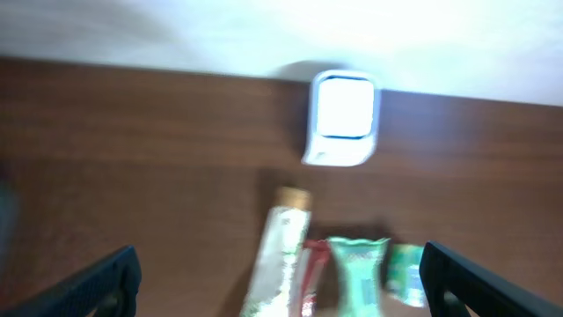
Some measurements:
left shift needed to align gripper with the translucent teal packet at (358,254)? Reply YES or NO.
NO
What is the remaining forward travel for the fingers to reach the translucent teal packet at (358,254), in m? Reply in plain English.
The approach-axis offset between the TCP and the translucent teal packet at (358,254) is 0.212 m.
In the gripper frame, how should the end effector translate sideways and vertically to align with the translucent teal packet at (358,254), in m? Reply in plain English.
To line the gripper up with the translucent teal packet at (358,254) in its own frame, it should move 0.101 m right and 0.206 m down.
